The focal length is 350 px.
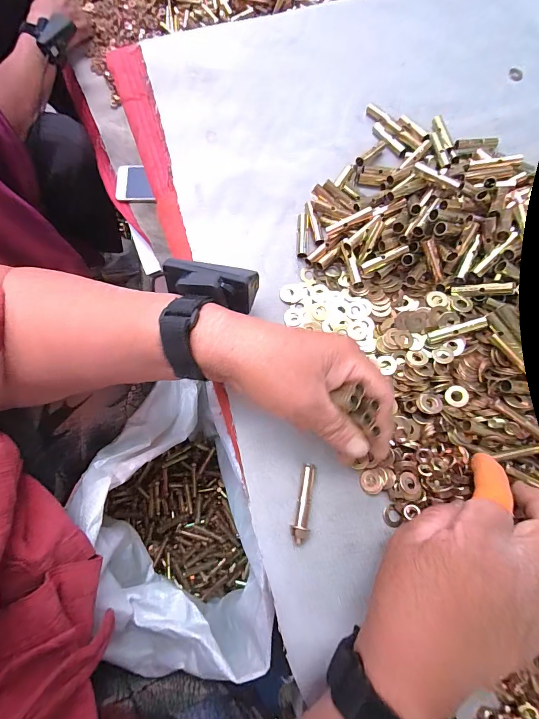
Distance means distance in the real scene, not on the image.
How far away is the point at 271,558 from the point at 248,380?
0.467 feet

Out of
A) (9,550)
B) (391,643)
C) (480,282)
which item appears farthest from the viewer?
(480,282)

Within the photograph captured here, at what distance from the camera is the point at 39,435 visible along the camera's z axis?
0.323 meters

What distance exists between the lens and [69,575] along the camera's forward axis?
0.843ft

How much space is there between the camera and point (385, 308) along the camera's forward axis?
0.301m

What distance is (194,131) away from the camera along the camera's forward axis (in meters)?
0.353

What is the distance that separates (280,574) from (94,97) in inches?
31.76

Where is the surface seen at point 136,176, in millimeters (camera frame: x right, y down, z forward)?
(-224, -307, 580)

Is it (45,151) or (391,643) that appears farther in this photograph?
(45,151)

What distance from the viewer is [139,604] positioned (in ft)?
1.056

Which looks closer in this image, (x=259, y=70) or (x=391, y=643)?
(x=391, y=643)

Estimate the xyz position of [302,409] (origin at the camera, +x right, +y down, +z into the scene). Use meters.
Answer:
(0.020, 0.030, 0.208)

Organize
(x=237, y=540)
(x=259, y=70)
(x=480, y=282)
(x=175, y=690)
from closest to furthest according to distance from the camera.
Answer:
(x=480, y=282)
(x=175, y=690)
(x=259, y=70)
(x=237, y=540)

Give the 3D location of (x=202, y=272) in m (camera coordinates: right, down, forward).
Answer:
(-0.049, -0.064, 0.255)

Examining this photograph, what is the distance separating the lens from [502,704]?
9.24 inches

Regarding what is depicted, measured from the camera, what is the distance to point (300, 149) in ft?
1.177

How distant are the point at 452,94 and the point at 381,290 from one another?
269 millimetres

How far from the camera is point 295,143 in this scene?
14.14 inches

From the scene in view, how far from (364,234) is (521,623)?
0.286 meters

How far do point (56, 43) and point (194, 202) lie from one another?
48.2 cm

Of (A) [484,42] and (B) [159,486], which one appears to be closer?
(A) [484,42]

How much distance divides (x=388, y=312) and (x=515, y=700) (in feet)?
0.935

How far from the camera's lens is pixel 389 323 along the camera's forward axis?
292mm
